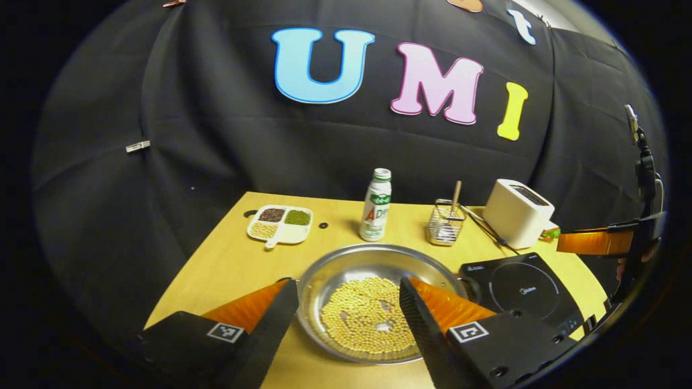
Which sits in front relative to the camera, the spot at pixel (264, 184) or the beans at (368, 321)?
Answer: the beans at (368, 321)
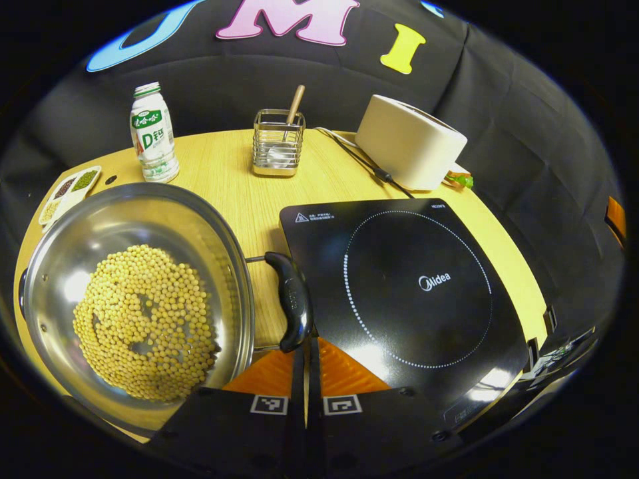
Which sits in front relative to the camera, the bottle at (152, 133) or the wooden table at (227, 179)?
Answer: the bottle
